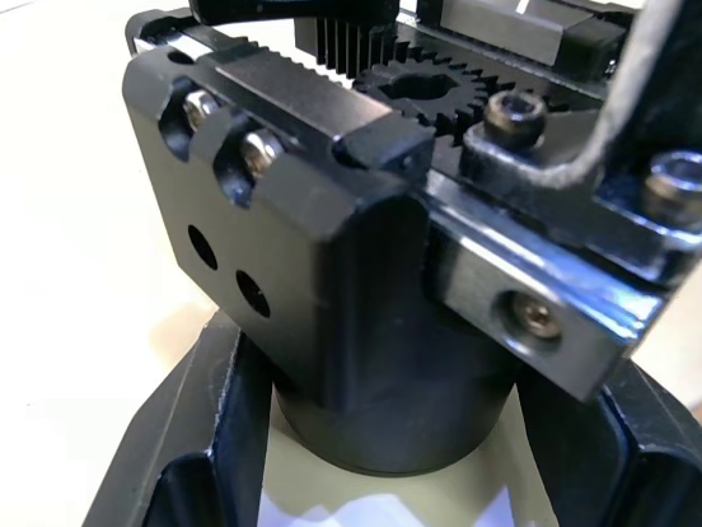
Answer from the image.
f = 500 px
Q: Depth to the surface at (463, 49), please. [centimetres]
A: 7.1 cm
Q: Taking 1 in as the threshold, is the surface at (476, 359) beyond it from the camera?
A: Yes
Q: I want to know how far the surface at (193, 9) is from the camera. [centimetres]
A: 7.1 cm
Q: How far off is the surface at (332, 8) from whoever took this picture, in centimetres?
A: 7.1 cm
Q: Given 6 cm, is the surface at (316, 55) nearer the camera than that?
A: No
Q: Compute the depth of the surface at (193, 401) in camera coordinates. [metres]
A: 0.063 m
